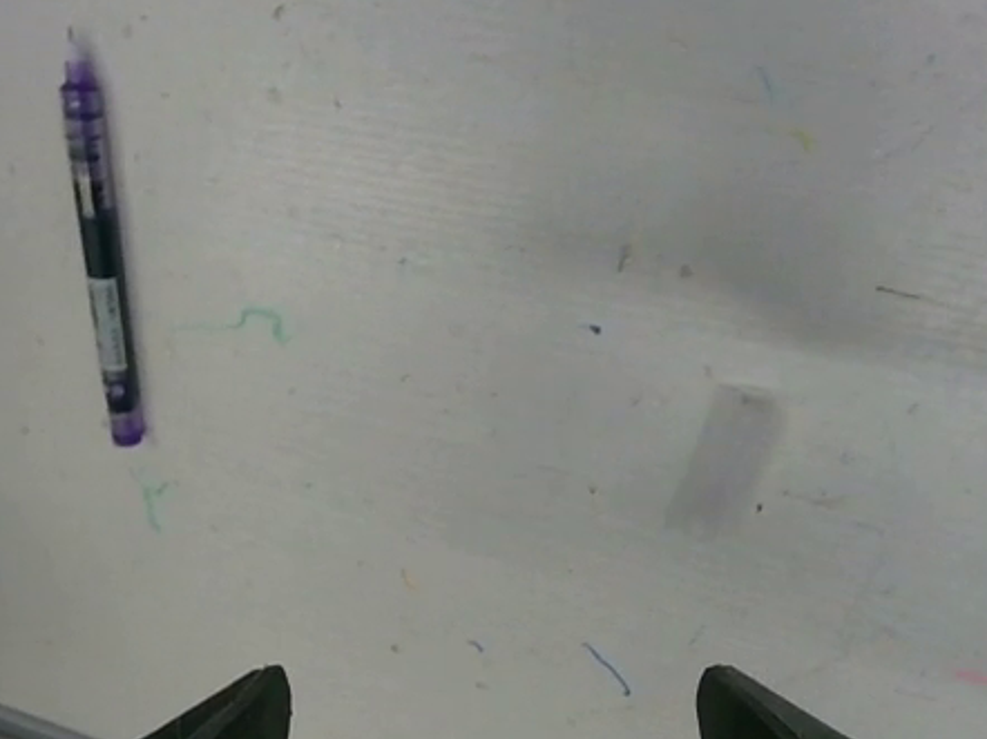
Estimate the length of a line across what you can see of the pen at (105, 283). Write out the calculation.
Actual size ~ 12.1 cm
Edges: (73, 32), (127, 446)
Apparent size = sqrt((127 - 73)**2 + (446 - 32)**2) = 418 px
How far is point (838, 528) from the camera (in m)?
0.235
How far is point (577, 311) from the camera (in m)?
0.225
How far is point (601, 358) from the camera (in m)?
0.229
